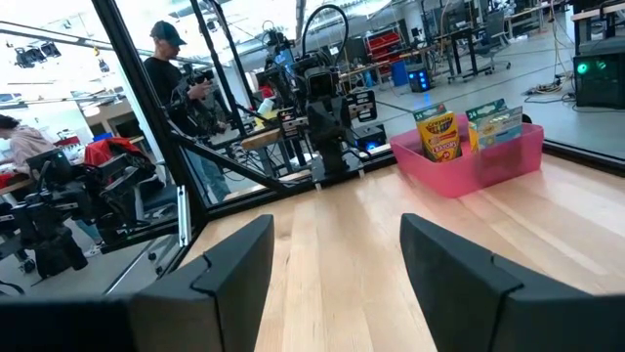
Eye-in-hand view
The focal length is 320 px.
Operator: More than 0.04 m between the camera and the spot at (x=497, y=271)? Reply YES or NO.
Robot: YES
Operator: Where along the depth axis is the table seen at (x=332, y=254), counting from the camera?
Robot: approximately 0.47 m
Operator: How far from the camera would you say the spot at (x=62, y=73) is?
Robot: approximately 4.35 m
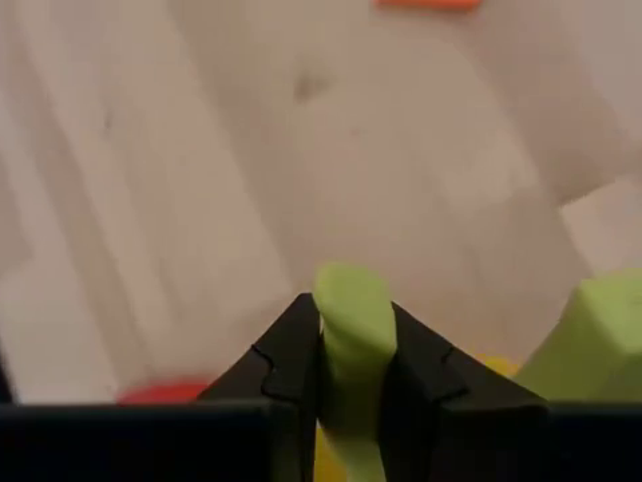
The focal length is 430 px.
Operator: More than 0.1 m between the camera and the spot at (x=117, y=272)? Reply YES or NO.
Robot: YES
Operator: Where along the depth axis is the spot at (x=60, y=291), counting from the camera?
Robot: approximately 0.25 m
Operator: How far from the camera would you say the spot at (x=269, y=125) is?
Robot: approximately 0.25 m
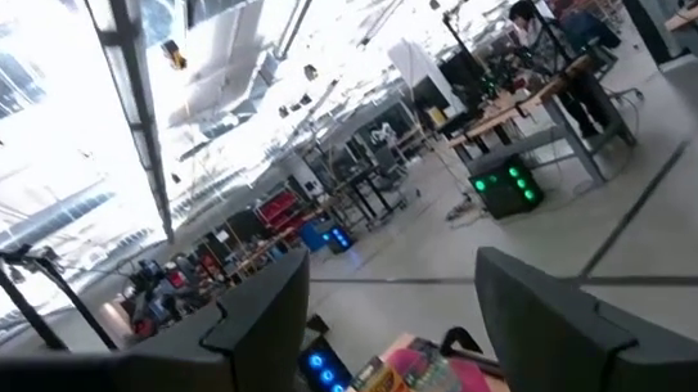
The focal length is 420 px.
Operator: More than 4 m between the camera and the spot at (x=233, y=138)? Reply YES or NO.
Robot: YES
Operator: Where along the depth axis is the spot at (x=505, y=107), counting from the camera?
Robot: approximately 3.29 m
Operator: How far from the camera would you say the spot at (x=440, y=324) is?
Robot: approximately 2.73 m
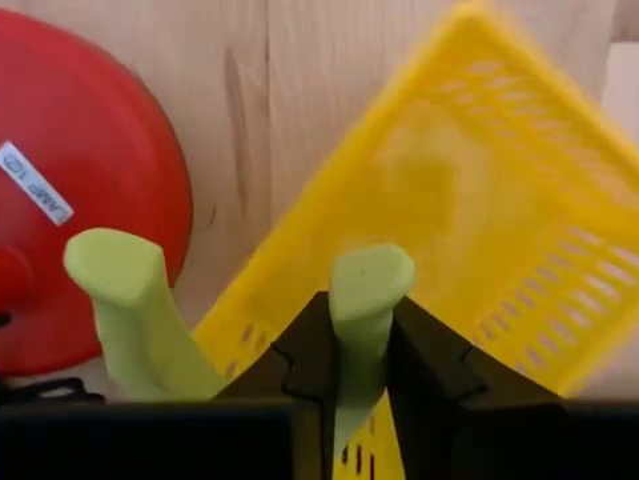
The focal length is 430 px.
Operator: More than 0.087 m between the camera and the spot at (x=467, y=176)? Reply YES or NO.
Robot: YES
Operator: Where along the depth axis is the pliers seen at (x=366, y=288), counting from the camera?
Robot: approximately 0.09 m
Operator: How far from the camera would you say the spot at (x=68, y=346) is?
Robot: approximately 0.17 m
